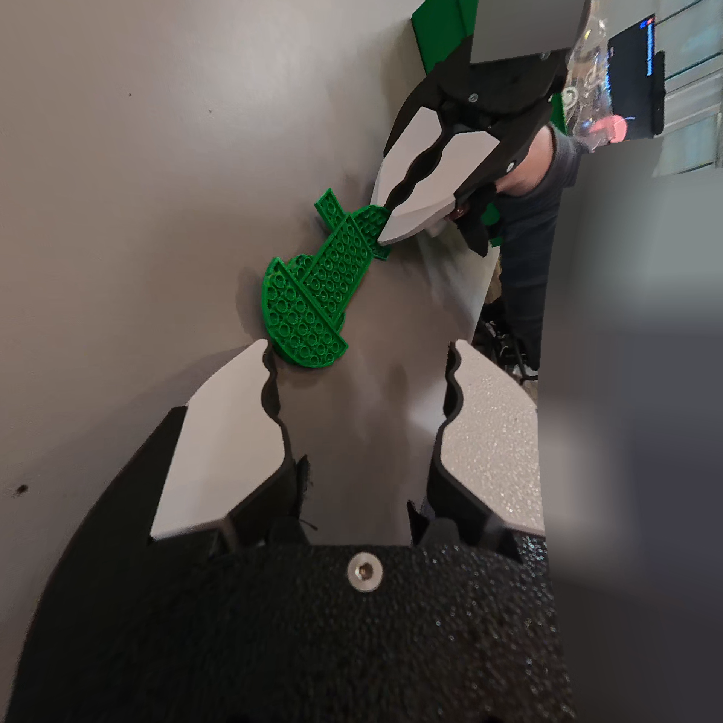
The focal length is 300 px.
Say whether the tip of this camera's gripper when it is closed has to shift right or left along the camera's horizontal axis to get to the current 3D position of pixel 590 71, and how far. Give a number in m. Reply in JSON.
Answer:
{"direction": "right", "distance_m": 0.294}

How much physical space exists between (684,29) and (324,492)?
7.574 metres

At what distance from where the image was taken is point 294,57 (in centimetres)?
18.3

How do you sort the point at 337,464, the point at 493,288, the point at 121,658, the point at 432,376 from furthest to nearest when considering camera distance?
the point at 493,288
the point at 432,376
the point at 337,464
the point at 121,658

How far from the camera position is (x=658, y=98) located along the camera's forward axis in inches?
148.08

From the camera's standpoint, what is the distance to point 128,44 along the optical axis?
111mm

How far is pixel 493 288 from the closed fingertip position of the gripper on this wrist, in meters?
1.578

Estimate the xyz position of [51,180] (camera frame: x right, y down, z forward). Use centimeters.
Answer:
(-9.3, -5.4, 9.1)

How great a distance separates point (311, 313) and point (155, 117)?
0.095 m

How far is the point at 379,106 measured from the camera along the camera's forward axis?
26.5cm

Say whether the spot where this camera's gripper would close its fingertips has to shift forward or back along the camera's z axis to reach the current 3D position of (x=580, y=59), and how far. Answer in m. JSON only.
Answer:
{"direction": "forward", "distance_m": 0.237}

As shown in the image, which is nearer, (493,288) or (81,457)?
(81,457)

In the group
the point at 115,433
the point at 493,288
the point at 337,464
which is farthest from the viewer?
the point at 493,288

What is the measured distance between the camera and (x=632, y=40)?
364.0cm

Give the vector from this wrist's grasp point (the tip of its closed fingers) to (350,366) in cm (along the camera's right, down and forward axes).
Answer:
(-0.8, 1.2, 5.1)

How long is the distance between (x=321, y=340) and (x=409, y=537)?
170 mm

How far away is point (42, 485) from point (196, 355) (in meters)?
0.056

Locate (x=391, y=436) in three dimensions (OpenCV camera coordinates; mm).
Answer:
(22, 55, 225)

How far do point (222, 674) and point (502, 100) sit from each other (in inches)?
10.60

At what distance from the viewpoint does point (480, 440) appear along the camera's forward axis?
3.08 inches

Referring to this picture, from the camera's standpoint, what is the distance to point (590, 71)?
390mm

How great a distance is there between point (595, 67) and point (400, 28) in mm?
266

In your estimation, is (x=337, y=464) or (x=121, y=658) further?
(x=337, y=464)

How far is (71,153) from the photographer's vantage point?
0.095 meters

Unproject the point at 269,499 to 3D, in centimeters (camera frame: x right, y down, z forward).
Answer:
(-2.1, 3.1, 6.8)

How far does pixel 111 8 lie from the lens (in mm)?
108
